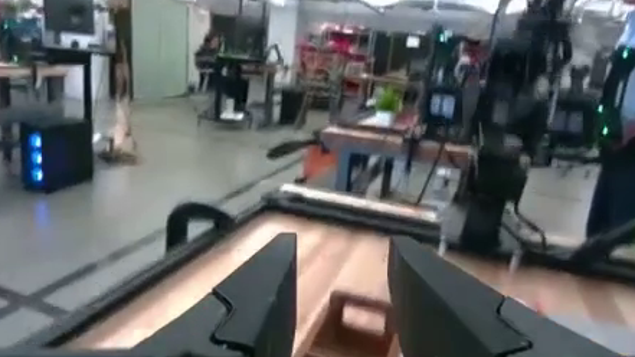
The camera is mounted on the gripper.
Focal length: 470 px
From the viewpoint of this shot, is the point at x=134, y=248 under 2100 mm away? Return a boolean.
False
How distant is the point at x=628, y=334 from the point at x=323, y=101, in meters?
roughly 4.818 m
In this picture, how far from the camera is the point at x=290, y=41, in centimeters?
521.9 cm, roughly.
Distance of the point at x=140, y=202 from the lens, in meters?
I'd say 3.457 m.
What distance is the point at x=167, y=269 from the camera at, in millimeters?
It's about 582 mm away.
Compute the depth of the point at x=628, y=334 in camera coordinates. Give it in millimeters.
546 mm or so.
